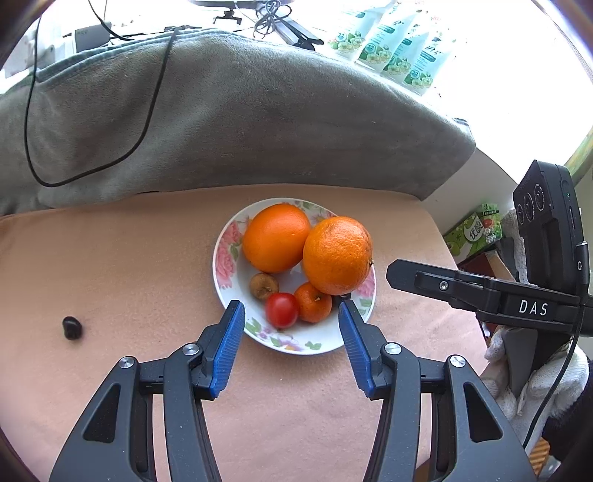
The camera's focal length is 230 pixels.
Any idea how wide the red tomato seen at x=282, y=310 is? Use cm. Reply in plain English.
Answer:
The width across the red tomato seen at x=282, y=310 works out to 3.1 cm.
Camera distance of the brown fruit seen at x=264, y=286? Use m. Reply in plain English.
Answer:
Relative to the camera, the brown fruit seen at x=264, y=286 sits at a depth of 0.214 m.
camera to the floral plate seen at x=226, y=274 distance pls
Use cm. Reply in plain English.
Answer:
The floral plate seen at x=226, y=274 lies at roughly 21.2 cm from the camera.
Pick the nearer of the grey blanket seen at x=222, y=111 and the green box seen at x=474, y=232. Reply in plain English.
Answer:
When the grey blanket seen at x=222, y=111 and the green box seen at x=474, y=232 are compared by distance to the camera, the closer is the grey blanket.
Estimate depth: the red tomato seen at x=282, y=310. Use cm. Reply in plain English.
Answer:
The distance between the lens and the red tomato seen at x=282, y=310 is 19.7 cm.
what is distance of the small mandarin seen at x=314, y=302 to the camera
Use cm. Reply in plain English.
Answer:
The z-distance from the camera to the small mandarin seen at x=314, y=302 is 21.1 cm.
